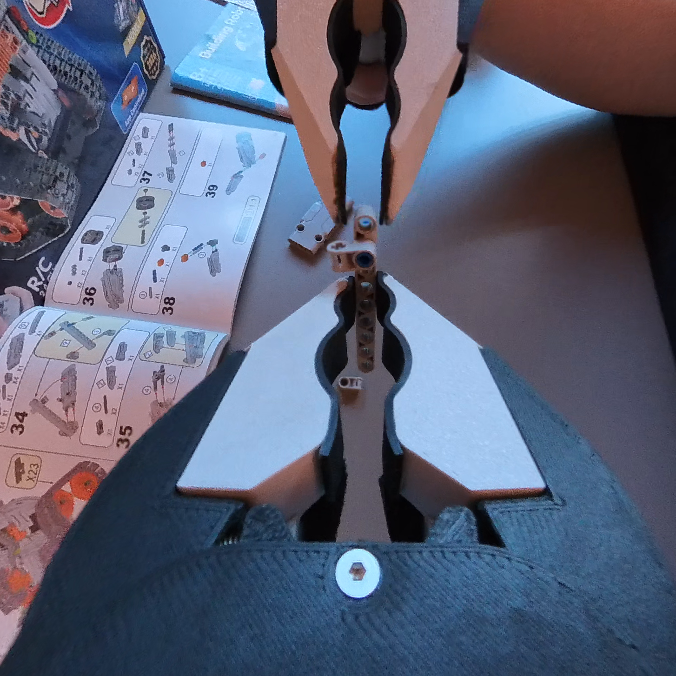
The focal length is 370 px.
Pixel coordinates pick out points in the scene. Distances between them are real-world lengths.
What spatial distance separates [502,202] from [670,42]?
0.495 ft

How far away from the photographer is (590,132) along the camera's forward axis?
0.312 meters

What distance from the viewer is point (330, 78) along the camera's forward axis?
125 mm

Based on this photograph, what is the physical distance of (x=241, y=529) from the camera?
0.065 meters

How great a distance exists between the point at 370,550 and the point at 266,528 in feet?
0.056

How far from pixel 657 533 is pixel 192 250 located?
348 mm

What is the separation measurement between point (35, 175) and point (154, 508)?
25.8 centimetres

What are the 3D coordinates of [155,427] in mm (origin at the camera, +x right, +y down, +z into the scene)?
(-36, 17, 81)

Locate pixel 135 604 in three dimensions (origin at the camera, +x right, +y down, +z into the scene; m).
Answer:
(-0.025, 0.033, 0.053)

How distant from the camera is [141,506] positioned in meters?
0.067

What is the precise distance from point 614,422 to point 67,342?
346 millimetres

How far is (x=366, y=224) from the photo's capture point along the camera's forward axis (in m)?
0.122

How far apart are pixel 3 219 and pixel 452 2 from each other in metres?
0.254

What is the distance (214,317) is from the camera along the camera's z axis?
25.9 cm

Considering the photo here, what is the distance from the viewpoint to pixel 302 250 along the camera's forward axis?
0.277m

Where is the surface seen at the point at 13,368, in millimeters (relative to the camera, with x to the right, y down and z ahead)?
(-184, 15, 234)

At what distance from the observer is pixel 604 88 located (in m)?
0.262

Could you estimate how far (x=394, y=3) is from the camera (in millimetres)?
123
